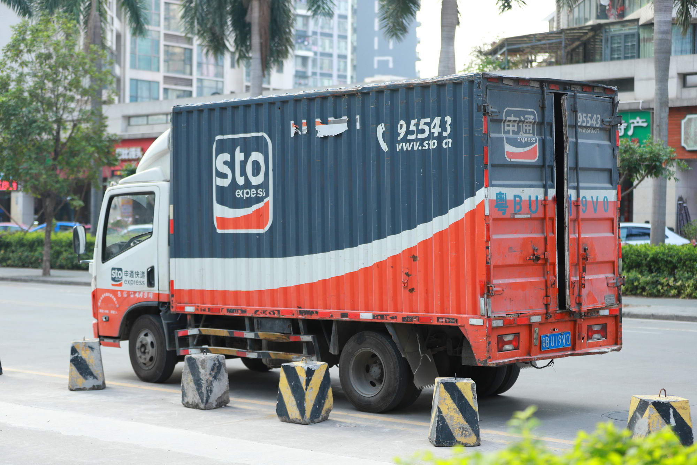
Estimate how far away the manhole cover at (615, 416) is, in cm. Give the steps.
Edge pixels: (602, 415), (628, 415)
Actual size: about 24.7 cm
Apparent size = 628 - 602 = 26 px
Focal length: about 860 px
Depth = focal length * actual size / apparent size = 860 * 24.7 / 26 = 817.0 cm
